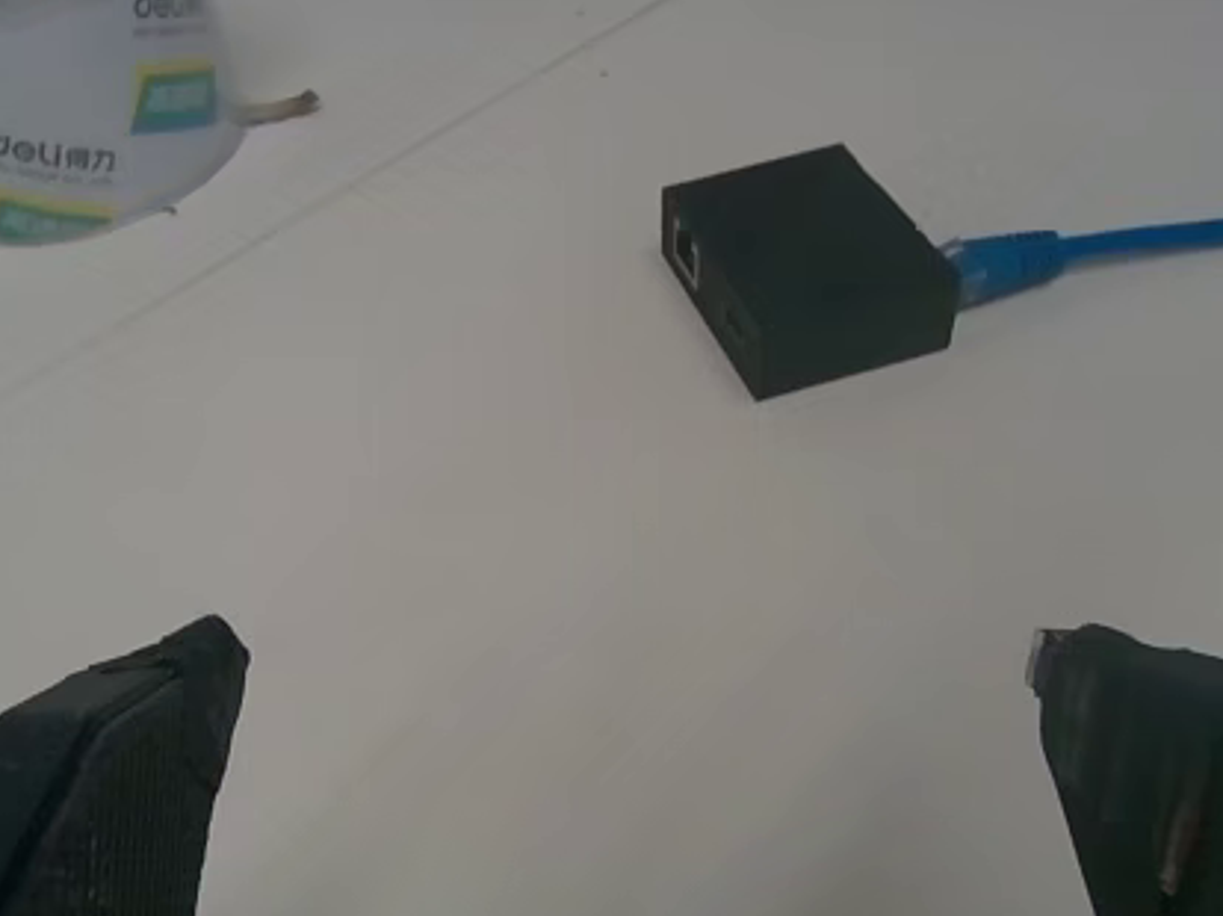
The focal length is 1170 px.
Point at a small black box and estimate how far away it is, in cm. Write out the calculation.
Pixel: (816, 282)
Edge pixels: (692, 299), (922, 236)
Size in the image = sqrt((922 - 692)**2 + (299 - 236)**2) = 238 px
Physical size ~ 4.9 cm
Distance from the camera = focal length * physical size / size in the image = 1170 * 4.9 / 238 = 24.1 cm
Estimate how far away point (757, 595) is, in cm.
20.2
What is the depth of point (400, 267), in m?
0.275
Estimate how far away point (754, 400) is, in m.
0.235
